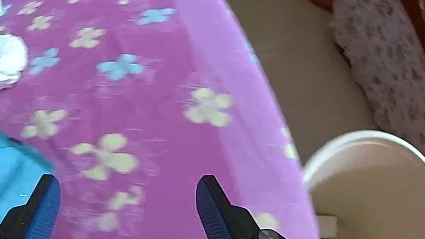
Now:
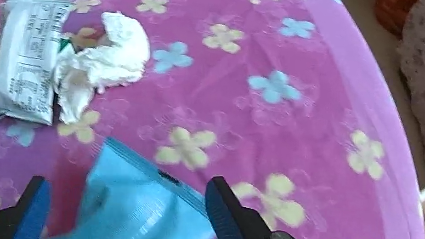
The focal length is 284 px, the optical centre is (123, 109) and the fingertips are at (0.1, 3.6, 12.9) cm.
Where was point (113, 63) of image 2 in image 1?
out of view
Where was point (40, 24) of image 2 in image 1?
out of view
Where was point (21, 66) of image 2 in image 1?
out of view
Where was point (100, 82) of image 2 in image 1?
out of view
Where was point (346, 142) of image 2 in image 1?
[186, 99]
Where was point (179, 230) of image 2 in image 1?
[23, 176]
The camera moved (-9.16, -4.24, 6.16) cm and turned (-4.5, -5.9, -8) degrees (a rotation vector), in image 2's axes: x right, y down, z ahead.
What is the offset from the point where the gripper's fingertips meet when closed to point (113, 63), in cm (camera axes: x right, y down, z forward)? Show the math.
In image 1: out of view, so can't triangulate
Depth by eye: about 22.1 cm
Right of the camera = (x - centre x) * depth / focal length = (113 - 123) * 22.1 / 284 = -0.8 cm
Down from the camera = (y - centre y) * depth / focal length = (63 - 109) * 22.1 / 284 = -3.6 cm
From the fingertips = (right, down, depth) - fingertips = (-0.8, -3.6, 22.1) - (0.1, 3.6, 12.9) = (-0.9, -7.2, 9.2) cm
If I closed now, would that point be between the fingertips? no
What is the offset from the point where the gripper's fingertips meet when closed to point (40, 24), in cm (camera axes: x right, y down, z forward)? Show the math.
In image 1: out of view, so can't triangulate
Depth by eye: about 23.9 cm
Right of the camera: about -7.5 cm
Down from the camera: about -7.7 cm
From the fingertips = (right, down, depth) - fingertips = (-7.5, -7.7, 23.9) - (0.1, 3.6, 12.9) = (-7.6, -11.3, 11.0) cm
If I closed now, would that point be between the fingertips? no
